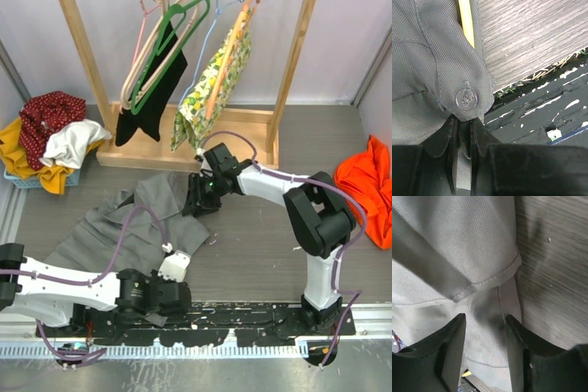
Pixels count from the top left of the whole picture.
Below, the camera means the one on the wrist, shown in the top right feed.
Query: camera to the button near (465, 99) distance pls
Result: roughly 131 millimetres
